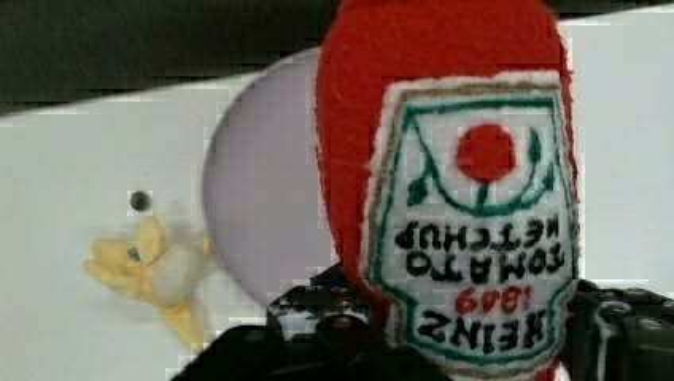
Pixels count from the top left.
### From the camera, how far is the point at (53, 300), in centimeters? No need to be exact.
44 centimeters

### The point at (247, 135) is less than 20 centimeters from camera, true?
no

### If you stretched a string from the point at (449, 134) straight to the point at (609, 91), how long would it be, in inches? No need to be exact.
15 inches

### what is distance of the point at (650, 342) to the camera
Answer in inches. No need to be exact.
4 inches

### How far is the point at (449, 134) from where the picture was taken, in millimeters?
118 millimeters

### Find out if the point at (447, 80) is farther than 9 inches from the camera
no

